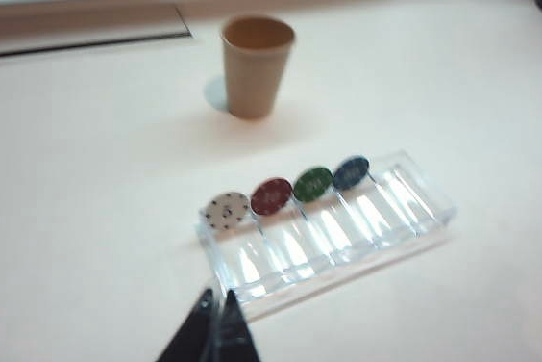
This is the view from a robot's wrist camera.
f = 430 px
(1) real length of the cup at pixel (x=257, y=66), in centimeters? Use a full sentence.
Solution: The maximum extent of the cup at pixel (x=257, y=66) is roughly 10.7 cm.
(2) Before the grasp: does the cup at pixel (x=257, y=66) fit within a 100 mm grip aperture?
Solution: Yes
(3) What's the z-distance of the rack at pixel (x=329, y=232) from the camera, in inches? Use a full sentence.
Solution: The rack at pixel (x=329, y=232) lies at roughly 14.4 in from the camera.
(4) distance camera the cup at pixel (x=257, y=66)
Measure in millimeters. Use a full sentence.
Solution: The distance from the camera to the cup at pixel (x=257, y=66) is 411 mm.
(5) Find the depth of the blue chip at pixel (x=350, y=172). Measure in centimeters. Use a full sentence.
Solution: The range from the camera to the blue chip at pixel (x=350, y=172) is 39.1 cm.
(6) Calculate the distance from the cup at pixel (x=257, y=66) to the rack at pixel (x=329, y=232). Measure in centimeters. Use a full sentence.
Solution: The cup at pixel (x=257, y=66) and the rack at pixel (x=329, y=232) are 16.4 cm apart.
